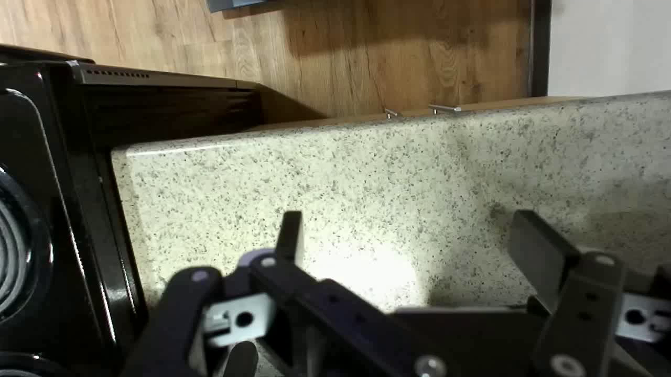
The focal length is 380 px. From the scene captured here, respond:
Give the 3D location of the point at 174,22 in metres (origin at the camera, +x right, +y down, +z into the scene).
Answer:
(-0.534, -0.551, 1.259)

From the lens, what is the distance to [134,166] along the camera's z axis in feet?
1.562

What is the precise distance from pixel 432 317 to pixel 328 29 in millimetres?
1276

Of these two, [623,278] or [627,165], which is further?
[627,165]

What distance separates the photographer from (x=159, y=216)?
491 millimetres

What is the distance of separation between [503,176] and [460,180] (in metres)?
0.049

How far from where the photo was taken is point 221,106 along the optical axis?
931 millimetres

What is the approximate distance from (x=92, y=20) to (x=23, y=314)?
3.715 ft

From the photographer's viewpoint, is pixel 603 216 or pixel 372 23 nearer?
pixel 603 216

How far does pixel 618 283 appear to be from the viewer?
4.06 inches

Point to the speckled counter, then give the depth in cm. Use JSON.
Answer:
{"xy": [366, 184], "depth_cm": 46.0}

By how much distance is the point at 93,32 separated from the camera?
1279 millimetres

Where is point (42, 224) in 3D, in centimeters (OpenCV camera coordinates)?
(-35.8, 4.1, 46.7)

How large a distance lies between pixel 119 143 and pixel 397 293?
1.377 ft

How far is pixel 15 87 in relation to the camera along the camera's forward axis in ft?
1.408

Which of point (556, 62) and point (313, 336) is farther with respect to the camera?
point (556, 62)

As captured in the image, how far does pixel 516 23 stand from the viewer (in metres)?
1.210

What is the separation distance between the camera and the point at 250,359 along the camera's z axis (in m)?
0.444
